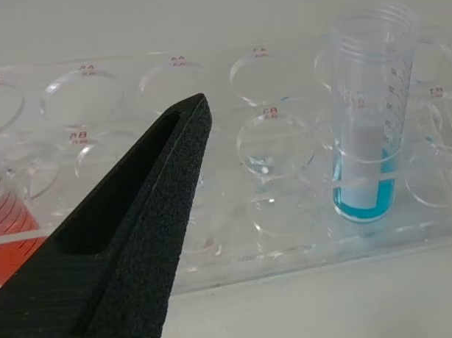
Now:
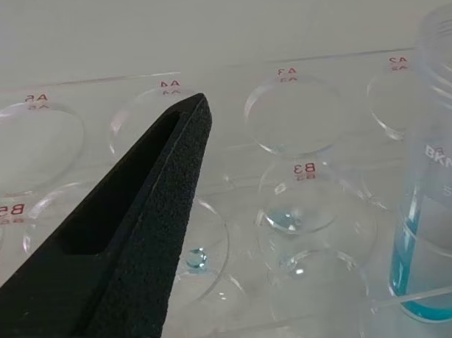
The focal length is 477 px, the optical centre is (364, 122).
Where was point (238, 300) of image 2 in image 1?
[224, 221]
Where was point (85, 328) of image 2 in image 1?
on the gripper
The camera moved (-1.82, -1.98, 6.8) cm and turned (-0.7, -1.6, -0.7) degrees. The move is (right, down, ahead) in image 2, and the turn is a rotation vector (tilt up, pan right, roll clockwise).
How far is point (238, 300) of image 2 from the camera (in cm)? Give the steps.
Match in image 1: (224, 221)
Lens distortion: small
With the camera's turn undone = (224, 221) rotated by (0.7, 1.6, 0.7) degrees = (238, 213)
Shift in y = 213 − 300 = -87 px
Pixels from centre = 213 − 122 = 91 px
Depth = (focal length × move down − pixels from centre × move ahead) / shift = (477 × (-1.98) − 91 × 6.8) / (-87) = (-944.46 − 618.8) / (-87) = -1563.26 / (-87) = 18.0 cm
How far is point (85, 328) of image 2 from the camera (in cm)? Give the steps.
Match in image 1: it moves with the camera, so can't triangulate
Depth ≈ 6.1 cm
